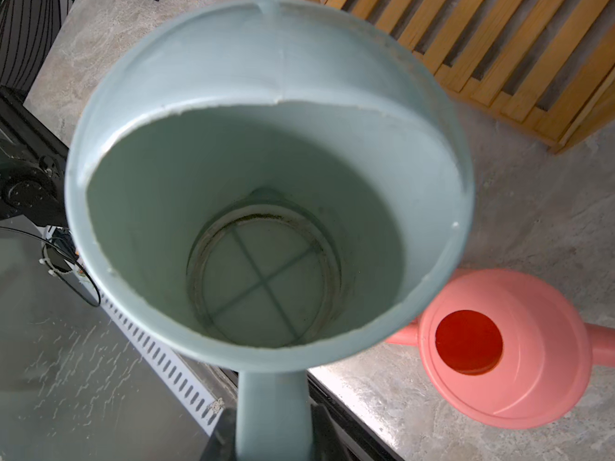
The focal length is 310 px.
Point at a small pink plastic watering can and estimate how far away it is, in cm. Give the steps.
Pixel: (508, 346)
Endpoints: (509, 428), (566, 299)
Span in pixels = sqrt((566 - 509)**2 + (428 - 299)**2) = 141 px
Real span ~ 8.3 cm
Depth = focal length * real span / span in pixels = 310 * 8.3 / 141 = 18.2 cm
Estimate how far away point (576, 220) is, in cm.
28.4
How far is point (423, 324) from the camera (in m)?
0.217
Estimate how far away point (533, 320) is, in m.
0.191
